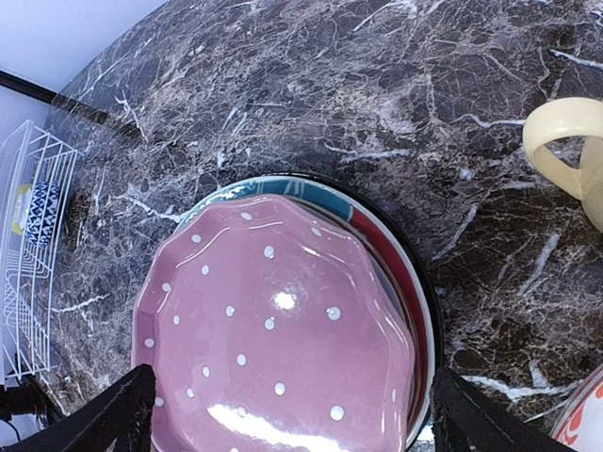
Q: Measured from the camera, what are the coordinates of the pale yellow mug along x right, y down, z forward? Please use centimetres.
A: (8.4, -3.4, 8.3)
